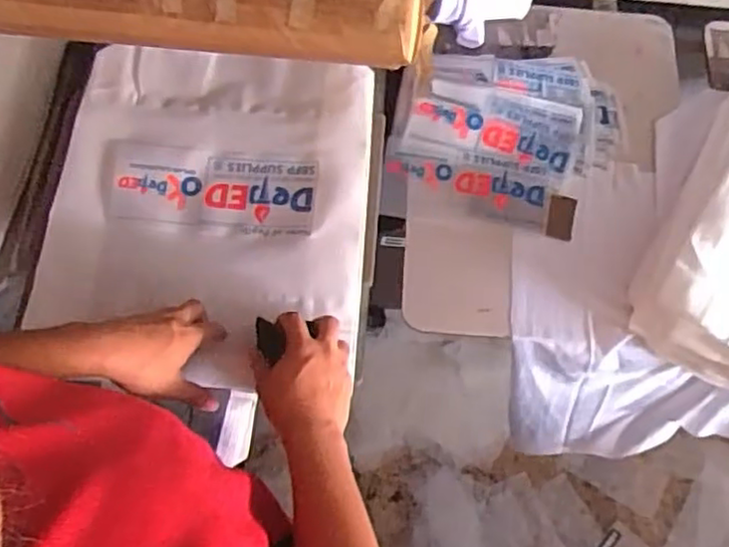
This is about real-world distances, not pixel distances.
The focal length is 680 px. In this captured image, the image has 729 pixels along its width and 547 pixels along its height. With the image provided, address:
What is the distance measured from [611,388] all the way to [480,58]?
20.22 inches

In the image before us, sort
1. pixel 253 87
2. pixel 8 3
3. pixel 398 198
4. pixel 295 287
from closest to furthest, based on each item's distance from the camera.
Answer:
pixel 8 3, pixel 295 287, pixel 253 87, pixel 398 198

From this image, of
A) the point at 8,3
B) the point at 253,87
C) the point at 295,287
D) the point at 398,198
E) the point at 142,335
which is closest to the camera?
the point at 8,3

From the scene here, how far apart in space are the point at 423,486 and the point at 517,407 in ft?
1.828

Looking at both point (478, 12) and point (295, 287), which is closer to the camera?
point (295, 287)

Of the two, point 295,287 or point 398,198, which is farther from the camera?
point 398,198

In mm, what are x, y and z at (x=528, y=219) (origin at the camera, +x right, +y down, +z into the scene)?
(221, -73, 914)

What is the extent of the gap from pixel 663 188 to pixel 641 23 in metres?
0.308

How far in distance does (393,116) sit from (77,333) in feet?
1.884

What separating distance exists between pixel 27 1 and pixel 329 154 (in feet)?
1.369

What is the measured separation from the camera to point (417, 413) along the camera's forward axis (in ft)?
5.124

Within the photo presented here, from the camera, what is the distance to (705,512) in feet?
4.923

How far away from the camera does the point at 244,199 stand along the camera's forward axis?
0.776 m

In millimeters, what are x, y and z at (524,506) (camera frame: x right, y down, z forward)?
(353, 515, 1494)

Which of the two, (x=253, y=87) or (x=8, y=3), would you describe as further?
(x=253, y=87)

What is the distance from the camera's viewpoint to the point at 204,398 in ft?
2.126

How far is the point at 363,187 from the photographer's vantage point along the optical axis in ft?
2.511

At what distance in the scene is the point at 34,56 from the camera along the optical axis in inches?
37.64

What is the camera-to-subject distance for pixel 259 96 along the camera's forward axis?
32.88 inches

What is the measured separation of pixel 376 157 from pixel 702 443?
1194 millimetres

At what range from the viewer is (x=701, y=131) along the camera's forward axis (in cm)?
95.5

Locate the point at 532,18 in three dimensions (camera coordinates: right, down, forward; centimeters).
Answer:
(26.0, -39.5, 104.7)

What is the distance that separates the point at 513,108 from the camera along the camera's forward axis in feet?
3.156
